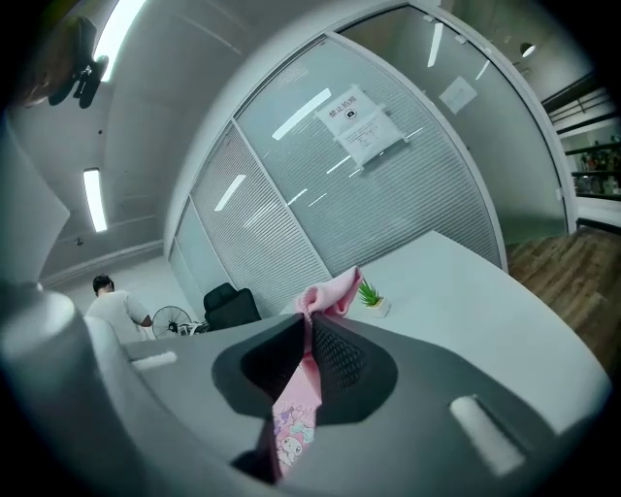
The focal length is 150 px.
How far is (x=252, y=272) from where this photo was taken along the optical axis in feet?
4.369

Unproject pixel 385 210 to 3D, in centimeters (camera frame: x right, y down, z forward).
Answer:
(43.1, -19.1, 77.6)

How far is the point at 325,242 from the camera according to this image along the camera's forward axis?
0.971 meters

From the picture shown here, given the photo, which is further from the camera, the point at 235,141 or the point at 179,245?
the point at 179,245

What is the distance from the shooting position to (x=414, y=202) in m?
0.701

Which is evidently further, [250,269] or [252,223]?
[250,269]

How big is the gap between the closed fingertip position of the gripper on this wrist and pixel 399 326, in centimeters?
32.0

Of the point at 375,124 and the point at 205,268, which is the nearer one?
the point at 375,124

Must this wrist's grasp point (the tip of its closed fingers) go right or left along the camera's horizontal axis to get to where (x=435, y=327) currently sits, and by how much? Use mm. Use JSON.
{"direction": "right", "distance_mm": 260}

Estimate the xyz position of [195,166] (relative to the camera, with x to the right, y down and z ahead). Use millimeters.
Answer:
(-1374, -920, 1367)

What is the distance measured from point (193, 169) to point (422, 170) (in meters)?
2.231

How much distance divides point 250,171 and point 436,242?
129.1 cm

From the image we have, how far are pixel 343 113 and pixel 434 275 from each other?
964mm

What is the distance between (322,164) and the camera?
2.795 feet

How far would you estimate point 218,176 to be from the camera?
1230 millimetres

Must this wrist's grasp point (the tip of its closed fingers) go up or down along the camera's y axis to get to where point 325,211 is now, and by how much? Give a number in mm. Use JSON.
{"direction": "up", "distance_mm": 260}

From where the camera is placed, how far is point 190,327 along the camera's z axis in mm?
1154

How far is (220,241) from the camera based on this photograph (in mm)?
1433

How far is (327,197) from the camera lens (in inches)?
35.24

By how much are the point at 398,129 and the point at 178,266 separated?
3639 mm

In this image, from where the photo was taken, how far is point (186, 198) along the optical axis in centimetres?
155.5

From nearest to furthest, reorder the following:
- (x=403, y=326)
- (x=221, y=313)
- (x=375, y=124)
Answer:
(x=403, y=326)
(x=375, y=124)
(x=221, y=313)

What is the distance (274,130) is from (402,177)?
92.7 centimetres

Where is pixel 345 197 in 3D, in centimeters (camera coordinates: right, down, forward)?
(21.3, -27.7, 84.9)

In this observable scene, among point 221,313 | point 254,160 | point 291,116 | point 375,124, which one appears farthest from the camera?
point 221,313

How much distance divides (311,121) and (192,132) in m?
1.650

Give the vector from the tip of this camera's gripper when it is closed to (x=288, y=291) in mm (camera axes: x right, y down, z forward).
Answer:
(-179, 358, 1098)
